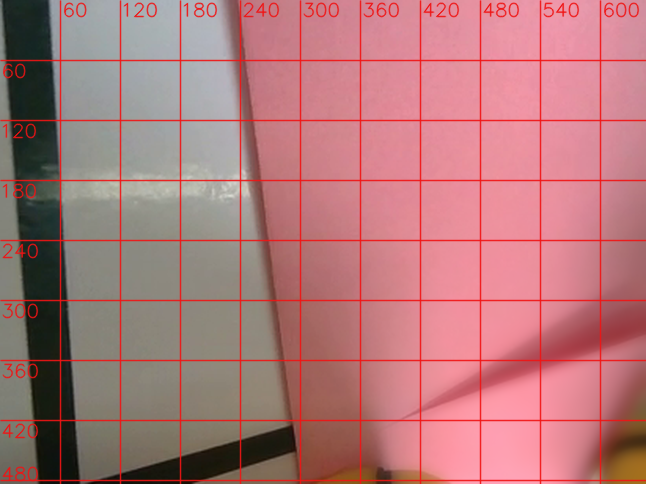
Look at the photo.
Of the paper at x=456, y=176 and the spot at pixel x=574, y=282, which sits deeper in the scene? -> the spot at pixel x=574, y=282
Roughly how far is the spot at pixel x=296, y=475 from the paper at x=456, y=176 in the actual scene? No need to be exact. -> 5 cm
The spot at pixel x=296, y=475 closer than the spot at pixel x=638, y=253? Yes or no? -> yes
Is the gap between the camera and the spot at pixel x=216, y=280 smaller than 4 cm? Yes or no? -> no
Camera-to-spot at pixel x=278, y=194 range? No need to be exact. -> 8 cm
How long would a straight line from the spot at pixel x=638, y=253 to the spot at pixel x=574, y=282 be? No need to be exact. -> 2 cm
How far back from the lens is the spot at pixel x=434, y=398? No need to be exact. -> 10 cm
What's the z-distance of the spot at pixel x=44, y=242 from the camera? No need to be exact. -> 6 cm
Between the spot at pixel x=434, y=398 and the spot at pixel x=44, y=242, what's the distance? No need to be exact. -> 6 cm
